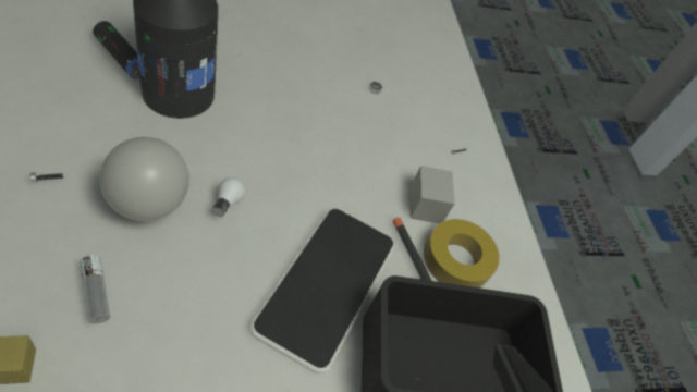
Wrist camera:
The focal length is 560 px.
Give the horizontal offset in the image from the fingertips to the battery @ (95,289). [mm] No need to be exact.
That's 156 millimetres to the left.
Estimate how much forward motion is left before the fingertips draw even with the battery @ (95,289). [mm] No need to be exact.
About 275 millimetres, forward only.
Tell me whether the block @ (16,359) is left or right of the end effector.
That's left.
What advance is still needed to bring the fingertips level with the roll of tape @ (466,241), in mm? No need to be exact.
Roughly 377 millimetres ahead of the tips.
